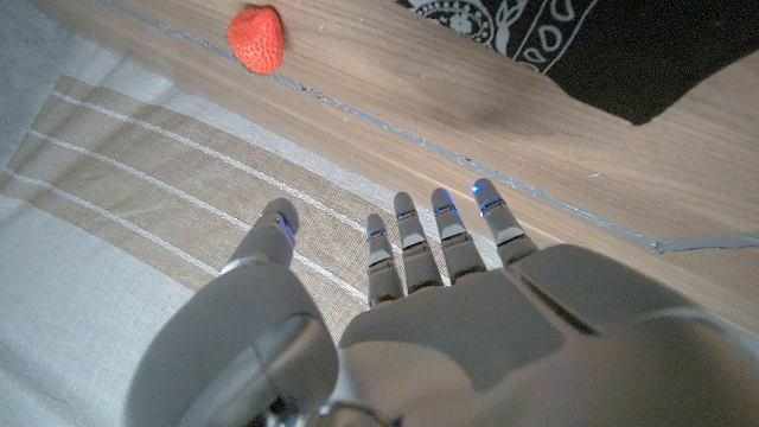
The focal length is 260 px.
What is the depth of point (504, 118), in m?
0.190
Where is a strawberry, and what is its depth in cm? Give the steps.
Position in the image: (255, 39)
Edges: (228, 39), (284, 39)
Span in the image = 284 − 228 = 56 px
True span ≈ 4.7 cm
Depth = focal length × true span / span in the image = 260 × 4.7 / 56 = 21.8 cm
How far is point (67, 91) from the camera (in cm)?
72.7
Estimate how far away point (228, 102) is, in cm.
57.2
